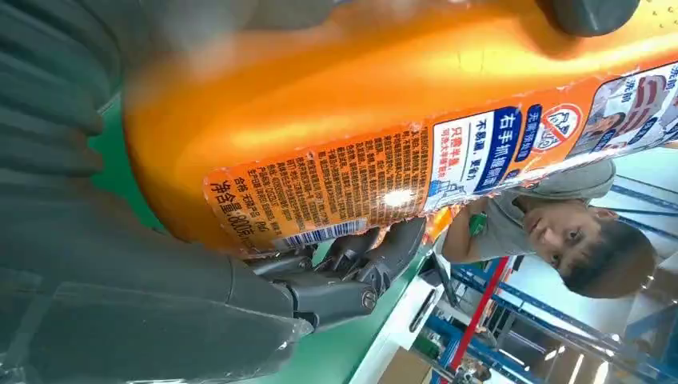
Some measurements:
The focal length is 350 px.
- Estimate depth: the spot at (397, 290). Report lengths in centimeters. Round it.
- around 84 centimeters
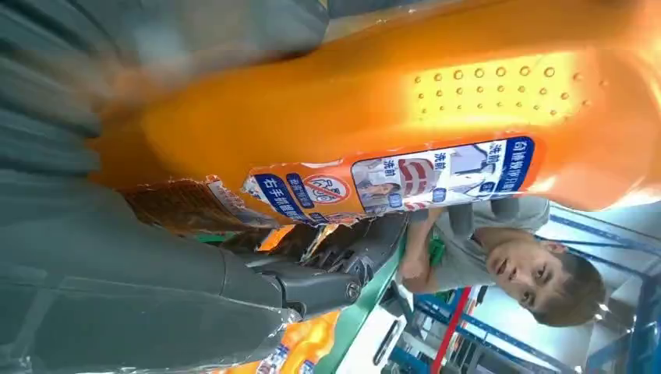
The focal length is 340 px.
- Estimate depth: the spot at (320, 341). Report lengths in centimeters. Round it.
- around 50 centimeters
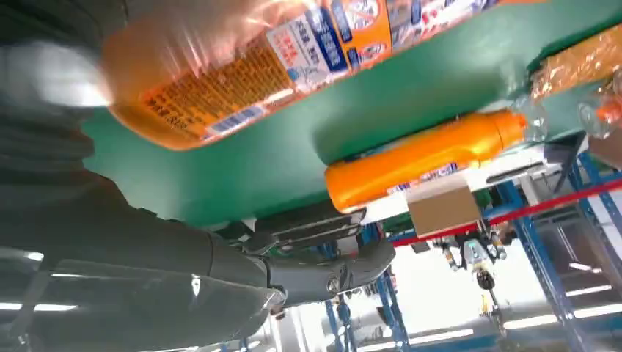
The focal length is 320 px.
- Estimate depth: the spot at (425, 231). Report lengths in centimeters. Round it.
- around 114 centimeters
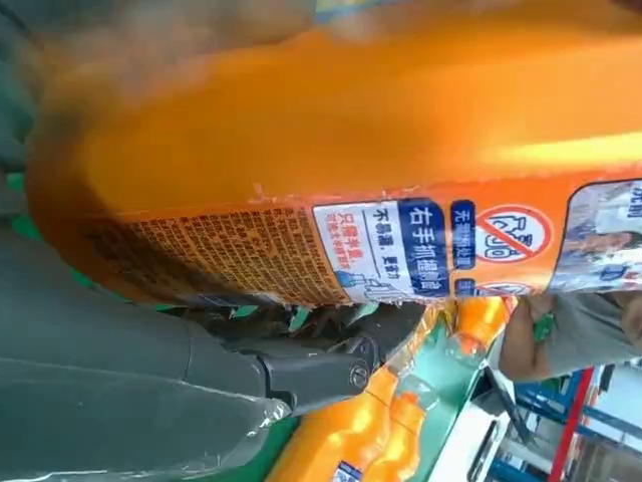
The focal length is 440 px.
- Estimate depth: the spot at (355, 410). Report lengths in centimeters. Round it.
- around 38 centimeters
